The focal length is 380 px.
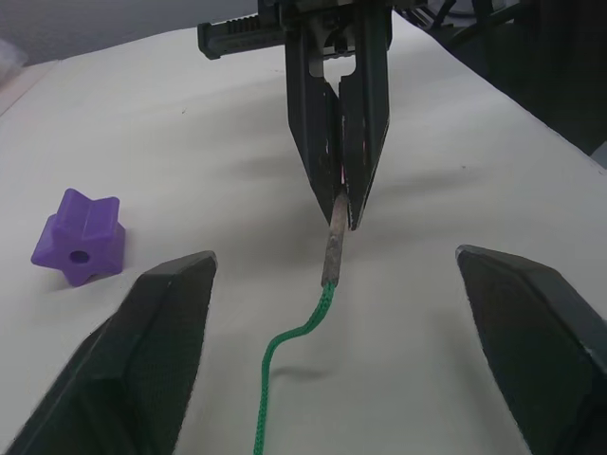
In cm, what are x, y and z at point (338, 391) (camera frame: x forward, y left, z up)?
(10.6, -1.0, -4.7)

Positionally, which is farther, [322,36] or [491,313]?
[322,36]

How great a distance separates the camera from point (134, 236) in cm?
18.6

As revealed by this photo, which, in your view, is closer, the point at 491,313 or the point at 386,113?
the point at 491,313

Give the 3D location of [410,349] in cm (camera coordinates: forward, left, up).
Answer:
(11.0, -3.1, -3.6)

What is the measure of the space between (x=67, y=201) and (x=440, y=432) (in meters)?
0.165

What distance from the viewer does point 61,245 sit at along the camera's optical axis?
0.151 m

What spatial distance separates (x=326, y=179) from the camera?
0.384 feet

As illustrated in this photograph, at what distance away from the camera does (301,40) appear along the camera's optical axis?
0.412ft

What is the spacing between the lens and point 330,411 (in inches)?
4.04

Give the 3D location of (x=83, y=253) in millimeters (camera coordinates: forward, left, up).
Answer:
(163, 97, -12)

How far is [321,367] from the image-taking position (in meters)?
0.112

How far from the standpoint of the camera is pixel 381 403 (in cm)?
10.2

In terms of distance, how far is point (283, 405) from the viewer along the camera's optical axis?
10.4cm

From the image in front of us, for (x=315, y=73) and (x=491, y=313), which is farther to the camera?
(x=315, y=73)

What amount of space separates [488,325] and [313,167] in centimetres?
6.5

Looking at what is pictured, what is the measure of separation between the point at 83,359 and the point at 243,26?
128 millimetres

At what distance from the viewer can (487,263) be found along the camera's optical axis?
85 mm

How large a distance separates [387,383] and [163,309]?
68mm

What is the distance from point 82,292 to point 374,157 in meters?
0.138

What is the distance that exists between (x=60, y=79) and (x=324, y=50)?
0.458 metres
